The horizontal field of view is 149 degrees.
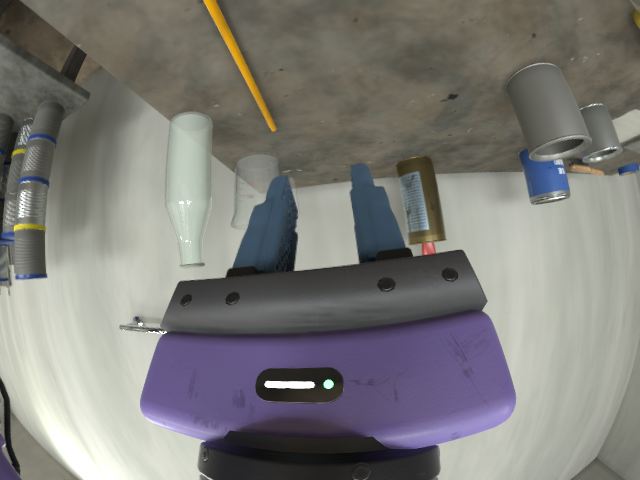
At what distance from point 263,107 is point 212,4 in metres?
0.14

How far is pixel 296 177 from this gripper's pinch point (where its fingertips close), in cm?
37.5

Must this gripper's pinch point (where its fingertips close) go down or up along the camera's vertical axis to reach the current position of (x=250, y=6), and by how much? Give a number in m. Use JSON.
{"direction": "up", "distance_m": 0.124}

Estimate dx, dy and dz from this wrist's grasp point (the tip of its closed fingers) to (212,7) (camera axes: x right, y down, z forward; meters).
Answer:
(-0.069, -0.115, -0.055)

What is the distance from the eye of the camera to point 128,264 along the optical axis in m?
0.62

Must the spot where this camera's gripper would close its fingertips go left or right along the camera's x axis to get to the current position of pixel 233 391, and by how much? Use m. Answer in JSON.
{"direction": "left", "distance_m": 0.021}

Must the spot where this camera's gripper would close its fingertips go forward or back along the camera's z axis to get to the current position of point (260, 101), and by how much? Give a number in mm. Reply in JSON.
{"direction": "forward", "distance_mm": 68}

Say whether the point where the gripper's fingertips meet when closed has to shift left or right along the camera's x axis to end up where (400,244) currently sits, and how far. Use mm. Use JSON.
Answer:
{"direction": "right", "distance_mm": 27}

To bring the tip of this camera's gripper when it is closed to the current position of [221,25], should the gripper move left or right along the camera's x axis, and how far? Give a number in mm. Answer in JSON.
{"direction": "left", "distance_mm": 68}

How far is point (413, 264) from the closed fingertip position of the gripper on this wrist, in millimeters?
97

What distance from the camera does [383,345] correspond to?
0.160 ft

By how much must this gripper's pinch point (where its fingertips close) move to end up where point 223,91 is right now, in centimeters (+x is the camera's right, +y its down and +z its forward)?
(-9.5, -11.3, 4.7)

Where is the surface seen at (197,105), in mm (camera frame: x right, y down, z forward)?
(-127, -140, 208)

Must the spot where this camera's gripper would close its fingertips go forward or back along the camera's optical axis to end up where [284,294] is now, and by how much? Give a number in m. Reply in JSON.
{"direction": "back", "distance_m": 0.085}

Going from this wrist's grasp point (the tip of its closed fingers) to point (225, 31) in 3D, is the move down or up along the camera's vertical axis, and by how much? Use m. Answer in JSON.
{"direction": "up", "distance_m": 0.114}

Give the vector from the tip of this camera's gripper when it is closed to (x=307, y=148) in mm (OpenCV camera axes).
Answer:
(-21, -112, 218)

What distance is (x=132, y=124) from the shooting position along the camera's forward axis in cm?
64.6

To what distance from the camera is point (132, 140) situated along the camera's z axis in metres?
0.64

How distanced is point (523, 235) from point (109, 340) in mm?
1416
